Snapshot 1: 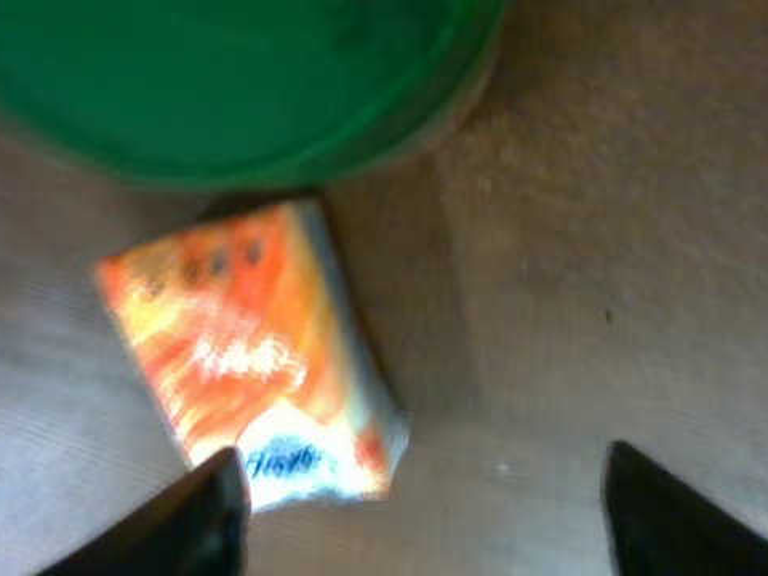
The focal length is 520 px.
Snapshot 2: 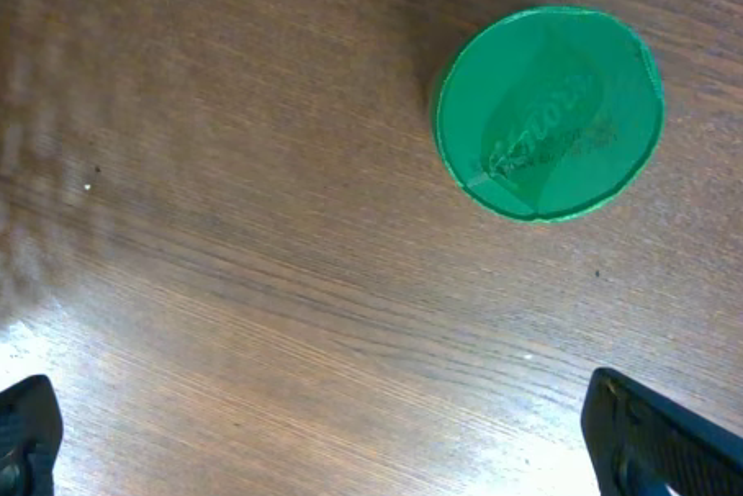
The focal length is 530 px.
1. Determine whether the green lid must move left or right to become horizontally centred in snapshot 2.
left
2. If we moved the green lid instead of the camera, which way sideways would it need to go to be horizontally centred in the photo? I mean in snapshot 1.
right
